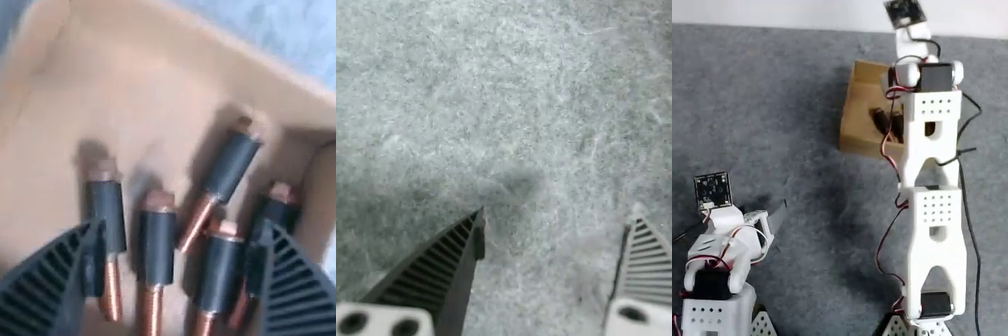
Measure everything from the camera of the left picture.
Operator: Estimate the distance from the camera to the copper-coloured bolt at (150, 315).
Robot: 0.234 m
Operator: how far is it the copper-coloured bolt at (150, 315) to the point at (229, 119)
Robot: 0.107 m
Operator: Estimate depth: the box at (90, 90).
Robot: 0.247 m
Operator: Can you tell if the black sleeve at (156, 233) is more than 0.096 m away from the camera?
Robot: yes
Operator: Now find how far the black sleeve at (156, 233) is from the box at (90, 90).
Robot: 0.080 m
